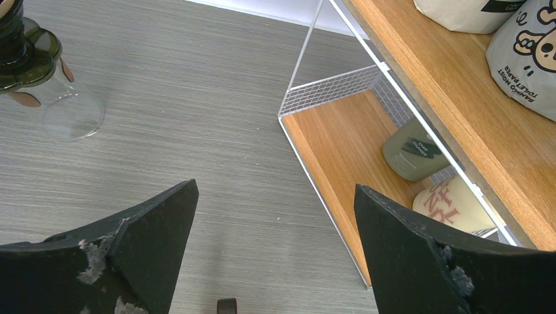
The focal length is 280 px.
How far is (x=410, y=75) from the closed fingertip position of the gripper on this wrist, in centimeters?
16.2

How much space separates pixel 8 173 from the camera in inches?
15.01

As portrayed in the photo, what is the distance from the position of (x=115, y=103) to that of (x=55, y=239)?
0.439m

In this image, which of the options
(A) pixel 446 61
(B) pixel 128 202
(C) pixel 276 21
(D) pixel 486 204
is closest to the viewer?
(D) pixel 486 204

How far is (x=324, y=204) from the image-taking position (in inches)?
17.26

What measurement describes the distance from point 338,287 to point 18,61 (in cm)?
46.6

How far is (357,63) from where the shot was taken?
1.891ft

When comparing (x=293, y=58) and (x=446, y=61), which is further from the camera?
(x=293, y=58)

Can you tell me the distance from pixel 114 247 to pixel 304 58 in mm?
537

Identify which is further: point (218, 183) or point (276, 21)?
point (276, 21)

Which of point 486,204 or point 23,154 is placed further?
point 23,154

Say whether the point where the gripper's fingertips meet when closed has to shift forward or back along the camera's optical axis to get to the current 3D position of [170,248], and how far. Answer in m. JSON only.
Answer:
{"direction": "back", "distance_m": 0.033}

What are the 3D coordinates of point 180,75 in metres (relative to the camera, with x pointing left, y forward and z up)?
(0.172, 0.492, 0.144)

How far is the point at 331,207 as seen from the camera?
0.430 meters

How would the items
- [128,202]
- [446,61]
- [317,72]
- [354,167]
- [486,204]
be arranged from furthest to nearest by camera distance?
[317,72]
[354,167]
[128,202]
[446,61]
[486,204]

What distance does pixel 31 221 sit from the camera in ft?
1.191

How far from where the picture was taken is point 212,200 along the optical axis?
41.4cm

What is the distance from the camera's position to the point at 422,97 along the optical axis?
0.225 meters

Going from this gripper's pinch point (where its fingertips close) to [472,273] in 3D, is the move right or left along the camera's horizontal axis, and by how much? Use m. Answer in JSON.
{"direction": "right", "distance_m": 0.044}

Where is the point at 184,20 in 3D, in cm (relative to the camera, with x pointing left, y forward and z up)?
(18.4, 54.4, 26.6)

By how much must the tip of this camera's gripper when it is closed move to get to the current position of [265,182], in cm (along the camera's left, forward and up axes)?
(1.9, 28.9, -2.1)

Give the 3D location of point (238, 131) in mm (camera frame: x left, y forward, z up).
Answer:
(67, 467, 43)

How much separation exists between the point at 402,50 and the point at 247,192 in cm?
28.1

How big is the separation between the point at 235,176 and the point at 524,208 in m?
0.338

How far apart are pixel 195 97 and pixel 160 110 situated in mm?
60

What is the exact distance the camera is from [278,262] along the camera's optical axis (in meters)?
0.395

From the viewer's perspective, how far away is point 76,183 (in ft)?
1.283
